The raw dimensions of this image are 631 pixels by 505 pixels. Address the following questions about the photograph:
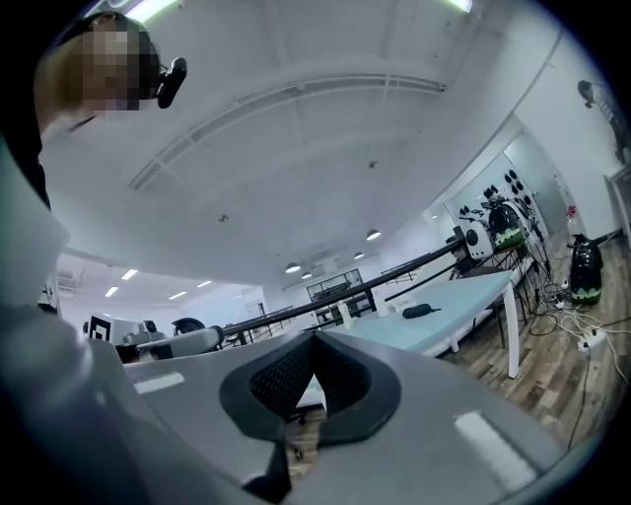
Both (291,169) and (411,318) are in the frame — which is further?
(291,169)

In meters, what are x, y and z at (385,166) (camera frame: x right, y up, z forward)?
(2.041, 2.578, 3.660)

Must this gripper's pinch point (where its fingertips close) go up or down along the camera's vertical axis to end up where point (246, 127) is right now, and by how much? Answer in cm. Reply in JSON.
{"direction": "up", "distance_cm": 206.9}

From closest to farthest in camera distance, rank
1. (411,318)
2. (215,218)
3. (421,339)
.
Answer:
(421,339), (411,318), (215,218)

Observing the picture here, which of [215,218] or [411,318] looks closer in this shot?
[411,318]

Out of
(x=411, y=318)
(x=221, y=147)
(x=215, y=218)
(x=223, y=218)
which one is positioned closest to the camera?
(x=411, y=318)

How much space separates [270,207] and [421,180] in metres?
4.162

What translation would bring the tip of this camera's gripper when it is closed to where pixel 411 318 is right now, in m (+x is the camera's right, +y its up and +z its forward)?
(0.573, -0.306, 0.630)

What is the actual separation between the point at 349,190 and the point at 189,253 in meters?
4.601

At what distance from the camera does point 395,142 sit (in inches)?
114.47

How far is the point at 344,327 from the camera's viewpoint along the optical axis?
1109 mm

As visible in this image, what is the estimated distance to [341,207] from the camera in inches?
194.63

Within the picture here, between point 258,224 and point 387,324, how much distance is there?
13.563 ft

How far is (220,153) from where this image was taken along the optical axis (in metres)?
1.986

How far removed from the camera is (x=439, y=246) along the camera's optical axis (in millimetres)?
4022

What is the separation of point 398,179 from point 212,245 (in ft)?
18.830

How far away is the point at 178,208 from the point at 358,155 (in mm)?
4165

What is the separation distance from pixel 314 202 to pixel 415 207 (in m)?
3.147

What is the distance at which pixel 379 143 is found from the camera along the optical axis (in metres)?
2.868

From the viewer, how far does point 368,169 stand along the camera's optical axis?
143.28 inches

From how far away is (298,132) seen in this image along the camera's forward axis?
2206mm

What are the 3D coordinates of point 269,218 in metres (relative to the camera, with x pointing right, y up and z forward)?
(-1.274, 1.084, 4.136)

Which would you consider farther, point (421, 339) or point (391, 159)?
point (391, 159)

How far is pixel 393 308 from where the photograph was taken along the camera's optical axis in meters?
1.027

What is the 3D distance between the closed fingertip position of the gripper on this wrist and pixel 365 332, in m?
0.902

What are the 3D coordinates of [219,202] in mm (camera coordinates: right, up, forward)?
(-2070, 1172, 2853)

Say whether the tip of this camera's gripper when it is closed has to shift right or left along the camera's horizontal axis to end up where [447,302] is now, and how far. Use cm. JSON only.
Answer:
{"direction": "right", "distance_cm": 79.6}
